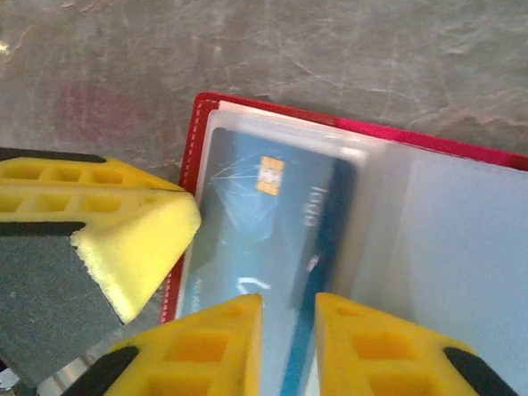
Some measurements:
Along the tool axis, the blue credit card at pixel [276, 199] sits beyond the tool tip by 24 millimetres.
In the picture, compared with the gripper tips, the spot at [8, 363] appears lower.
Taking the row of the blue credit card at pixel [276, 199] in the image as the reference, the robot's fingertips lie below it.
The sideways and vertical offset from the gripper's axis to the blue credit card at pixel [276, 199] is 4 millimetres to the left and 21 millimetres up.
